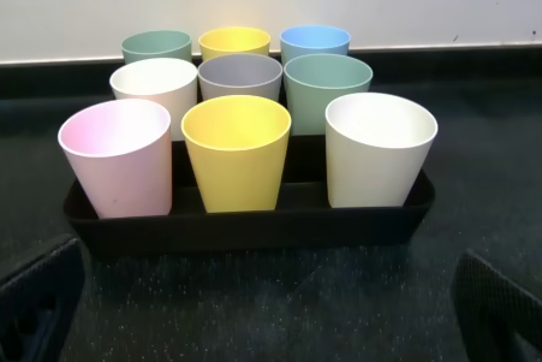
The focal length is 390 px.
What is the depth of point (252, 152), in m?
0.241
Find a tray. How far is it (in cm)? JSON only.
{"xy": [250, 224], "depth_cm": 27.1}
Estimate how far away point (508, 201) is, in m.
0.331
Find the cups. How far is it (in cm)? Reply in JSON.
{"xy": [236, 152], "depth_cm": 23.8}
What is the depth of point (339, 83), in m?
0.362
